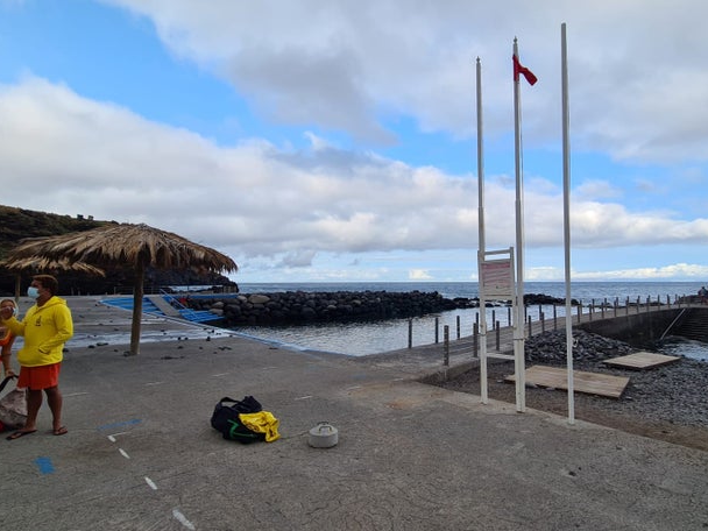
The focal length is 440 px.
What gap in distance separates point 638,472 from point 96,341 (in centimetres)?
1236

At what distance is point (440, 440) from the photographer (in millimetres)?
4467

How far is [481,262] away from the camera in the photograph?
5.78 meters

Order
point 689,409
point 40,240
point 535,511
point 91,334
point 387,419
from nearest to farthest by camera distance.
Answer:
point 535,511
point 387,419
point 689,409
point 40,240
point 91,334

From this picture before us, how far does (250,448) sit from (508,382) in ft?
17.8

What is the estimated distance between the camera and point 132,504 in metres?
3.28

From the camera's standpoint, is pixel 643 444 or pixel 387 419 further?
pixel 387 419

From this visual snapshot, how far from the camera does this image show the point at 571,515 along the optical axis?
2976 millimetres

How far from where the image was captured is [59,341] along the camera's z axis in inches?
187

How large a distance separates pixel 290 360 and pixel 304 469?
224 inches

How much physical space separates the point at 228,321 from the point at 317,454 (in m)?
28.9

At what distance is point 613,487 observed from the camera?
3.36 m

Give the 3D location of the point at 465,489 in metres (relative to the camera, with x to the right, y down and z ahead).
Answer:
(0.87, 1.75, 3.39)

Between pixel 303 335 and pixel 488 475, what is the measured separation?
21333 mm

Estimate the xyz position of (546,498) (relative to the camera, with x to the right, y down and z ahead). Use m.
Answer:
(1.45, 1.75, 3.21)

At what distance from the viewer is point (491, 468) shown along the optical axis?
376 cm

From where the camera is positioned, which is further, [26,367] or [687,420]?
[687,420]

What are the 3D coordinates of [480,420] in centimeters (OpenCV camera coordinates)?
(150, 183, 512)

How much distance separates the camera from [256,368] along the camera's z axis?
28.2ft

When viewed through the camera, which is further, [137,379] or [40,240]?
[40,240]

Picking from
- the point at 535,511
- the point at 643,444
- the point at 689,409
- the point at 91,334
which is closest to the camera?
the point at 535,511

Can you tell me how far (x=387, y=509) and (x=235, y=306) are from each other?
3139cm

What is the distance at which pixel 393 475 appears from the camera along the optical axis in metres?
3.65
